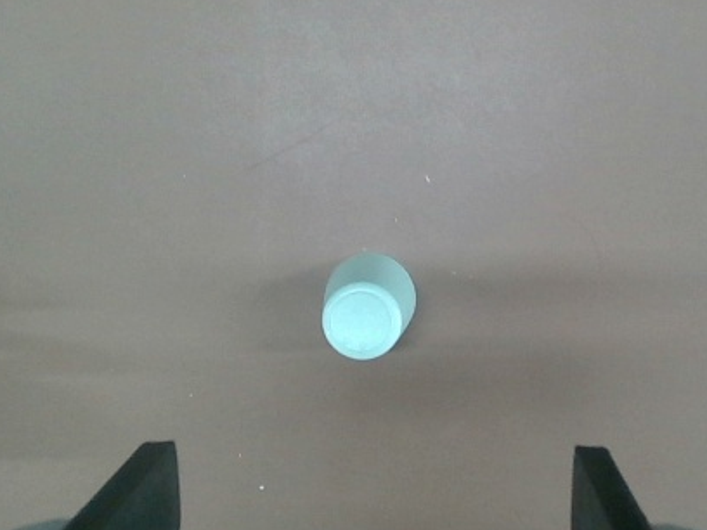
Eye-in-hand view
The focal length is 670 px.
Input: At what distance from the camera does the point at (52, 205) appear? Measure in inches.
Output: ~22.6 inches.
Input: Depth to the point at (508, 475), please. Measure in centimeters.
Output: ~57.2 centimeters.
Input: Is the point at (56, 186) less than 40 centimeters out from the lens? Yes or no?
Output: No.
